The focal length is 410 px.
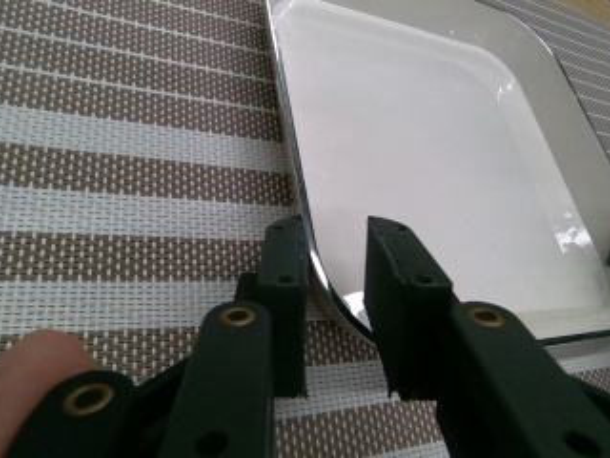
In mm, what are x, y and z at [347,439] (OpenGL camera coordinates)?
(11, -52, -102)

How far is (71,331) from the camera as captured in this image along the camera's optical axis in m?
0.085

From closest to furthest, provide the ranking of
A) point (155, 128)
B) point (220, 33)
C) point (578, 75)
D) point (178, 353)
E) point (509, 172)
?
point (178, 353), point (155, 128), point (220, 33), point (509, 172), point (578, 75)

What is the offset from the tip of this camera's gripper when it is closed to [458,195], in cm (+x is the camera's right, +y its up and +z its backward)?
(4.9, 1.9, -4.2)

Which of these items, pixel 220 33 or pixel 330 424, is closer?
pixel 330 424

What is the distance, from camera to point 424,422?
112mm

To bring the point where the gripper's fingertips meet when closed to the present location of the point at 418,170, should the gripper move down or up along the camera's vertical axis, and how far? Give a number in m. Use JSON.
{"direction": "up", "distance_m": 0.027}

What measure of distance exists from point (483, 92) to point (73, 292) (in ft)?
0.610

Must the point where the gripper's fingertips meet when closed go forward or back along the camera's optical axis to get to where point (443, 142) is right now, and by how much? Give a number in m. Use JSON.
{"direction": "forward", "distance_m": 0.053}

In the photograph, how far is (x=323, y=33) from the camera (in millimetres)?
160

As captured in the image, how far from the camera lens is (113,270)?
9.4 cm

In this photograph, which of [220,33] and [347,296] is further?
[220,33]

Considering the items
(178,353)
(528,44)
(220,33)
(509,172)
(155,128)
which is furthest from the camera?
(528,44)

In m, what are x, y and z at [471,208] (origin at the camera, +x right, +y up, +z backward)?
(0.062, 0.007, -0.155)

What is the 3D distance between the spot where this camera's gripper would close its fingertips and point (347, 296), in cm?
1.2

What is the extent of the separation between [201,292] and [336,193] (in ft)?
0.162

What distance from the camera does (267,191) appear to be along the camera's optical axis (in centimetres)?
12.0

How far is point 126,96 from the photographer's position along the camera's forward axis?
0.113 metres

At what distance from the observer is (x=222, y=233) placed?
10.9 centimetres

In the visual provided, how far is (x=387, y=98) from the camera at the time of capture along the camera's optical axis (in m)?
0.161

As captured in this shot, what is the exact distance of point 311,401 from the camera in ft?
0.334

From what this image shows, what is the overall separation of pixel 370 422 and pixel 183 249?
65 mm

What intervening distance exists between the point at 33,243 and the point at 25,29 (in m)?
0.061

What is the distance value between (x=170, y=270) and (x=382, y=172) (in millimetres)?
77

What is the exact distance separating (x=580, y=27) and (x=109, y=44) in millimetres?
300

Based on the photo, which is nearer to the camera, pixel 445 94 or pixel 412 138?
pixel 412 138

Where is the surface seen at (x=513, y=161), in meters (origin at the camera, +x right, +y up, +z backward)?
(0.091, 0.030, -0.181)
